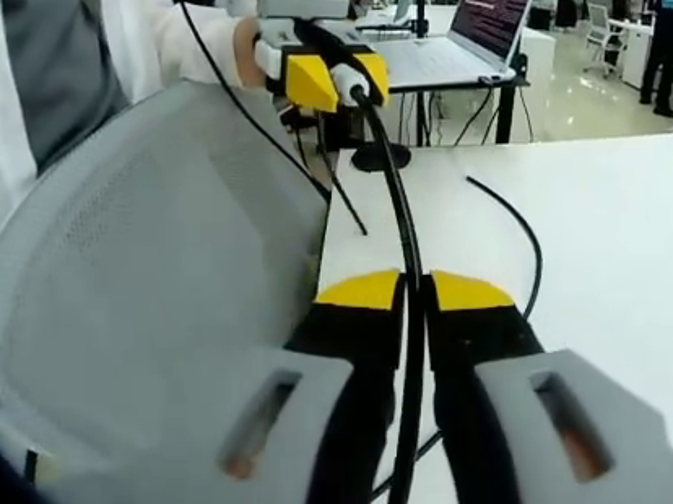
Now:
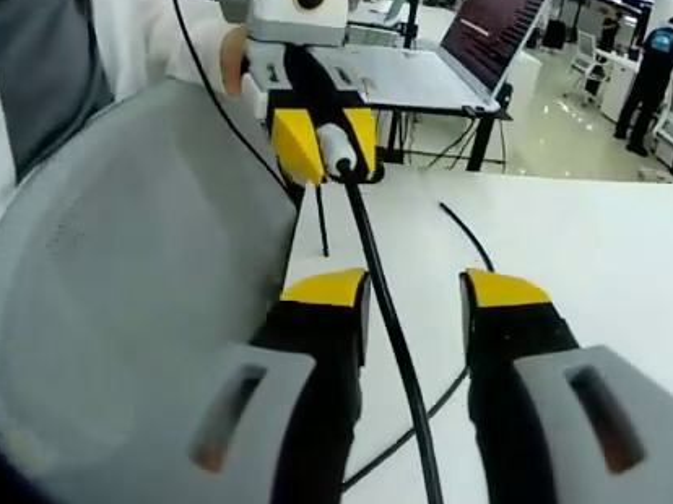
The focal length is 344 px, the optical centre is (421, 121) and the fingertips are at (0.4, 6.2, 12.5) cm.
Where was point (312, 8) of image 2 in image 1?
out of view
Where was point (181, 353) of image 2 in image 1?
[212, 354]
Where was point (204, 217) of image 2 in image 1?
[231, 215]
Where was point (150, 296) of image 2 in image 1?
[177, 295]
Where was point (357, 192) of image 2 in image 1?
[376, 118]
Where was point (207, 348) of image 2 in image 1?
[240, 349]
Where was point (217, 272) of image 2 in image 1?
[248, 269]
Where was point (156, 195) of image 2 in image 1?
[180, 192]
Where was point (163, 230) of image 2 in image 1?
[189, 226]
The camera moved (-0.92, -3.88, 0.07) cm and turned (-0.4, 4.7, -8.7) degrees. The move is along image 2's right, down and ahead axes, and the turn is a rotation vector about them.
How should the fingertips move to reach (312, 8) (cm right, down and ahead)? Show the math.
In image 1: out of view, so can't triangulate
Depth by eye ≈ 23.7 cm
Right of the camera ≈ -8.1 cm
Down from the camera ≈ -8.3 cm
From the fingertips = (right, down, depth) - fingertips = (-8.1, -8.3, 23.7) - (0.4, 6.2, 12.5) = (-8.5, -14.5, 11.2) cm
Between the fingers? no
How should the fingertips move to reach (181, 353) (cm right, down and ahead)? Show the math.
In image 1: (212, 354)
Lens distortion: too large to triangulate
Depth by eye ≈ 18.3 cm
Right of the camera ≈ -20.1 cm
Down from the camera ≈ 19.5 cm
From the fingertips = (right, down, depth) - fingertips = (-20.1, 19.5, 18.3) - (0.4, 6.2, 12.5) = (-20.5, 13.3, 5.8) cm
Between the fingers? no
